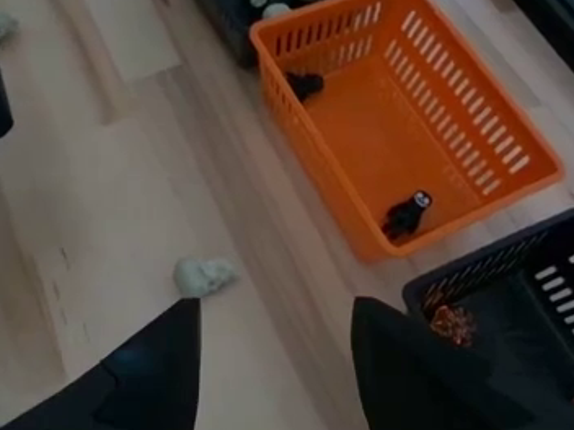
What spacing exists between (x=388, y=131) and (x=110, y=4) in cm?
21.3

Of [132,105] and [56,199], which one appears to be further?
[132,105]

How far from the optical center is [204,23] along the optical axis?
14.60 inches

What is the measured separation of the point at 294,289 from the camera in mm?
302

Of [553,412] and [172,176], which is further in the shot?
[172,176]

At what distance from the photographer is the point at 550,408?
0.216 ft

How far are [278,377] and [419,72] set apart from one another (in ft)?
0.689

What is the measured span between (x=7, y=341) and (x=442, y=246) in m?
0.254

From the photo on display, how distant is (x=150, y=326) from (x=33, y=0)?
35.4cm

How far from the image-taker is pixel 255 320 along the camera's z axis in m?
0.291

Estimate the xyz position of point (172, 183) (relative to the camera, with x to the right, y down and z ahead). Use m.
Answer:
(-0.070, -0.019, 0.316)

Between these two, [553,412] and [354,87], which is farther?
[354,87]

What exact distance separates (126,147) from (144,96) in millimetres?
39

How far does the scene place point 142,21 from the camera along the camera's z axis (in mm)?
363

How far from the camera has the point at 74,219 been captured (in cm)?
29.6

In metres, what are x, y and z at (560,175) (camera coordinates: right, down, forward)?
(0.140, -0.020, 0.292)

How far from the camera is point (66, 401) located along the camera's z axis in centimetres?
6.1

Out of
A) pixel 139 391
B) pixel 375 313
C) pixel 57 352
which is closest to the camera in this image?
pixel 139 391

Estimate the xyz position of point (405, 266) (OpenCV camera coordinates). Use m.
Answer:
(0.068, 0.030, 0.320)

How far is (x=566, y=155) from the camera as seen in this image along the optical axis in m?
0.374

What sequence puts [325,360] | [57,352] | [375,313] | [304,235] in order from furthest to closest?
[304,235] > [325,360] > [57,352] > [375,313]

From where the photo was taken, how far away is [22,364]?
0.259m

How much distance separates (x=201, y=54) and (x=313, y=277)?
17.1cm
